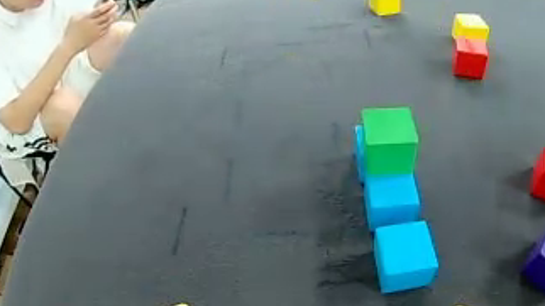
Let's figure out how wide the blue cube located at (407, 259) is. (Unit: centimetres) Format: JSON
Answer:
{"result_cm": 3.3}
